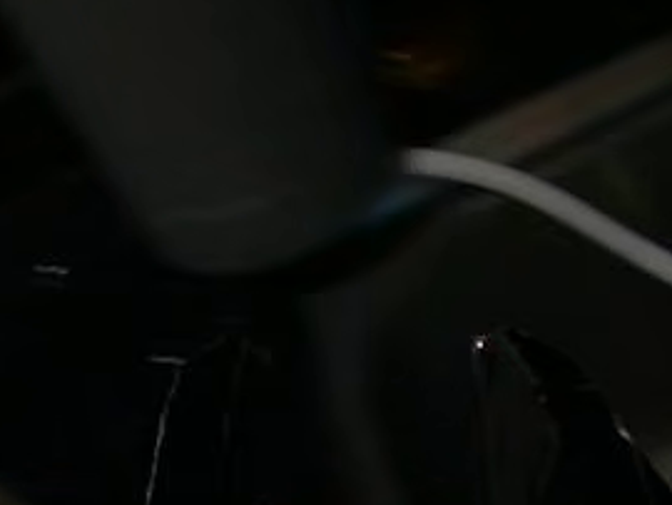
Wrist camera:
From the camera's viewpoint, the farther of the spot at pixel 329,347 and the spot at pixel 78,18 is the spot at pixel 329,347.
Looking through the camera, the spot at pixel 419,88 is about 40.7cm away.
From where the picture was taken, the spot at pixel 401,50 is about 39.8cm away.
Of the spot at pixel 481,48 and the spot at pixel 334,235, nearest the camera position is the spot at pixel 334,235.
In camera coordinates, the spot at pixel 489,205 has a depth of 39.0cm.
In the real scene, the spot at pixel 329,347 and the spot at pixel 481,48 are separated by 14.4cm, point to point.
